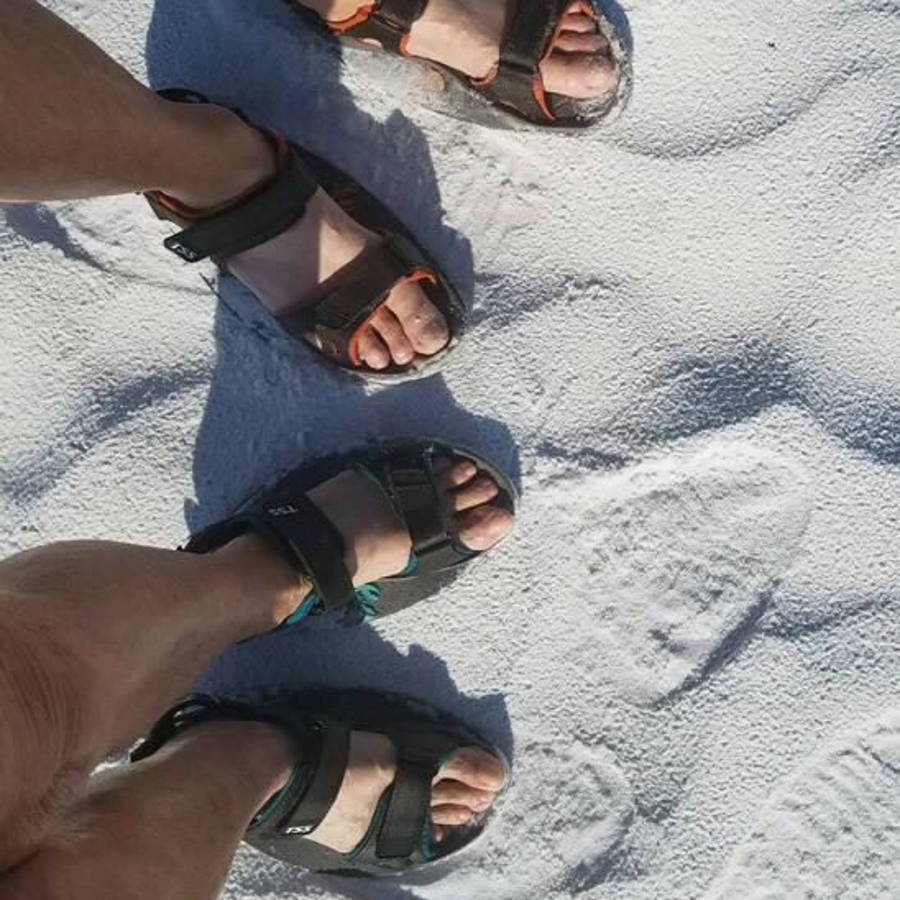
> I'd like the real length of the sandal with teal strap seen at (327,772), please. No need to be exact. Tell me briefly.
Estimated 24 cm.
